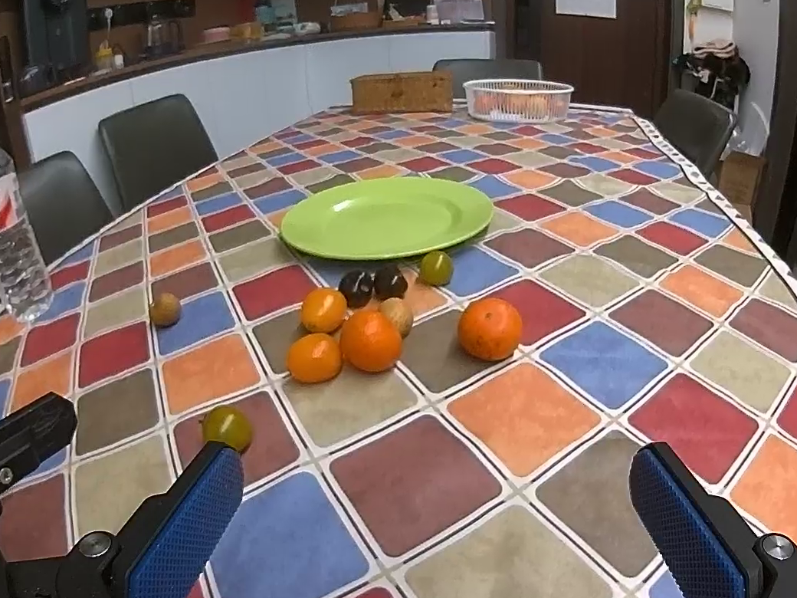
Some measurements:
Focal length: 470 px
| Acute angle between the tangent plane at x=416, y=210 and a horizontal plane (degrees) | 6 |
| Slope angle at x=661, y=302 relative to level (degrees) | 0 |
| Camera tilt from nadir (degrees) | 58 |
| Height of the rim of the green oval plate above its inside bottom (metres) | 0.015 |
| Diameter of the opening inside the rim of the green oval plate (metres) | 0.190 |
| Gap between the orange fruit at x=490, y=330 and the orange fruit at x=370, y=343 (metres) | 0.037 |
